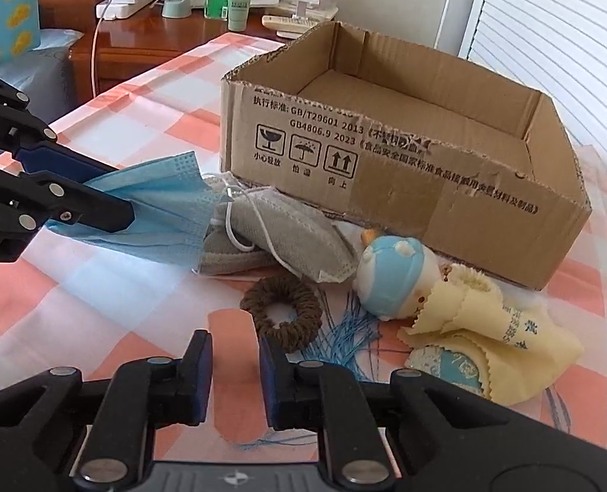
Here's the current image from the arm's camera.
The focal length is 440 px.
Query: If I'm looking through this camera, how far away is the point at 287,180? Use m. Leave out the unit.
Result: 0.303
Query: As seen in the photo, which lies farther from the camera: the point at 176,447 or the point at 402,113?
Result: point at 402,113
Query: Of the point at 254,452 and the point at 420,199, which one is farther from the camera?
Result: point at 420,199
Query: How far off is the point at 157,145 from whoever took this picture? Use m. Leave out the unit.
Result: 0.342
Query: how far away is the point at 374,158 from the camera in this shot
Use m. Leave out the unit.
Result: 0.267
